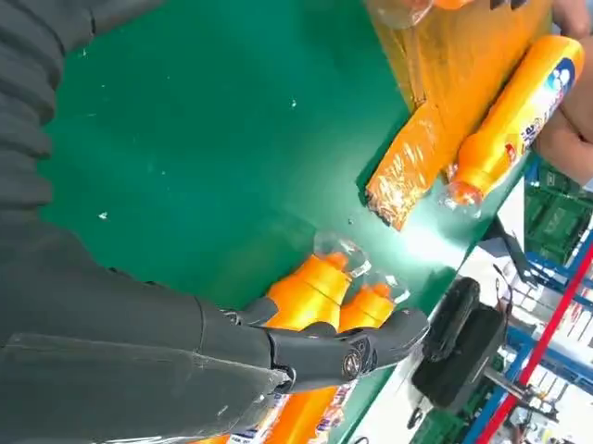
Q1. Depth-wise, the spot at column 455, row 324 or the spot at column 171, row 151: which comes first?
A1. The spot at column 171, row 151 is nearer.

Q2. The spot at column 145, row 48 is how far from the camera?
A2. Its depth is about 0.234 m.

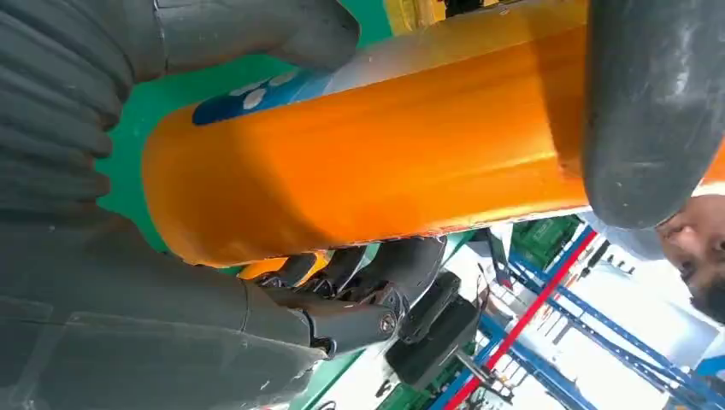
Q3. Depth-wise, the spot at column 392, row 24 or the spot at column 402, row 348: which comes first?
A3. The spot at column 392, row 24 is nearer.

Q4. The spot at column 368, row 28 is how far from the camera?
A4. Its depth is about 0.317 m.

